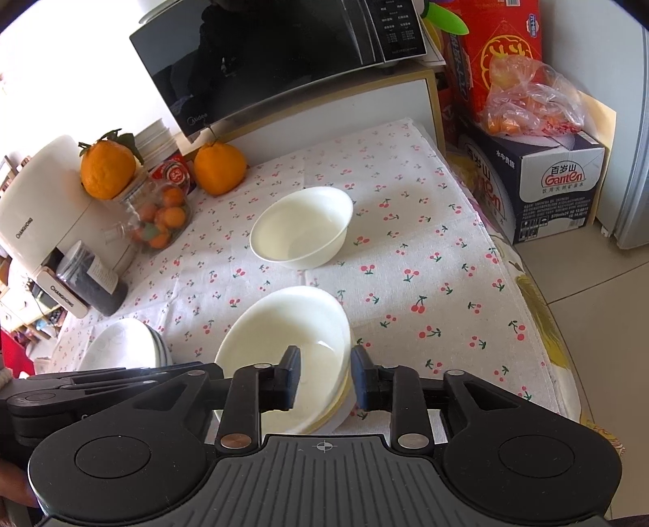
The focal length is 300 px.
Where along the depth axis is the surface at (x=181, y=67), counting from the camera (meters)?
0.351

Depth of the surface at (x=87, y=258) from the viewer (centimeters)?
34.6

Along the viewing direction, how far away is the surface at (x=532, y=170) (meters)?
0.441

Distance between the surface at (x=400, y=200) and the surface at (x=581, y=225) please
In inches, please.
22.6

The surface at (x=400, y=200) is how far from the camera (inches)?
13.3

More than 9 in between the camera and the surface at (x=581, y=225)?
yes

